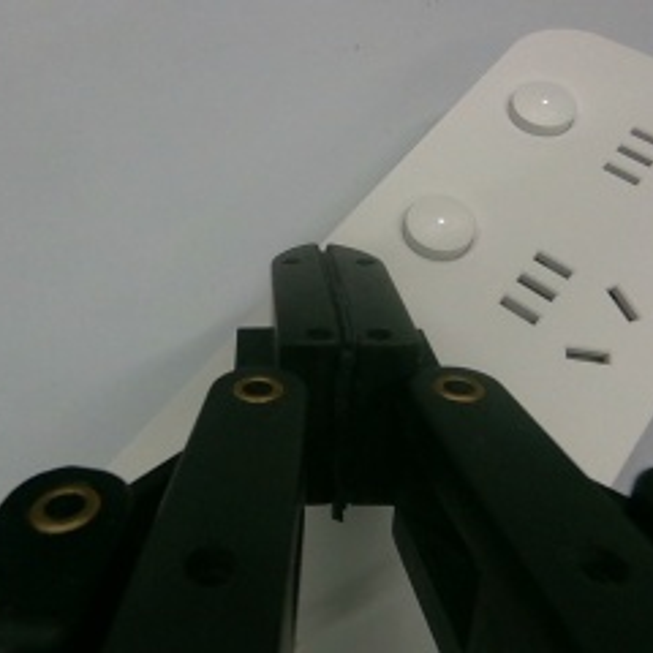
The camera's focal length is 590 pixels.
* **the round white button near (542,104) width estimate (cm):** 1.5
